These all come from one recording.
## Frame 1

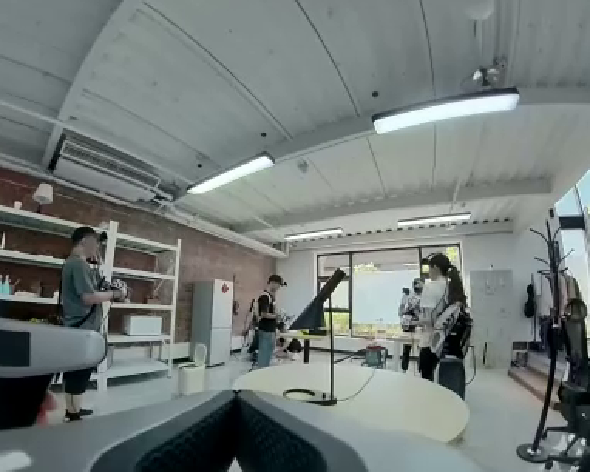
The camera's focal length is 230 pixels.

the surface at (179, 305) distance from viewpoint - 3.3 metres.
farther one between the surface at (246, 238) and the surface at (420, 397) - The surface at (246, 238).
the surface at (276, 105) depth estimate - 2.0 metres.
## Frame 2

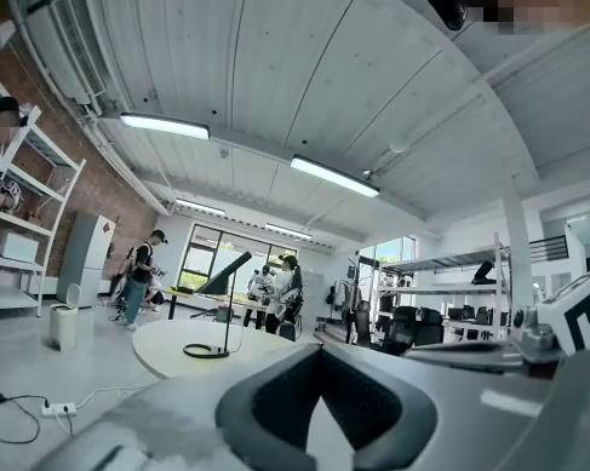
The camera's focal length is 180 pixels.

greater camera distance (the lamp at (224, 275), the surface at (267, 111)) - The surface at (267, 111).
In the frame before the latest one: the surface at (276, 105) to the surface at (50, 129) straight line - 2.3 metres.
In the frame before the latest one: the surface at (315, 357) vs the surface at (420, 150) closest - The surface at (420, 150).
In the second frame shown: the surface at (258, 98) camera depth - 1.6 metres.
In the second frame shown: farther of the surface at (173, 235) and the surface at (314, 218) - The surface at (173, 235).
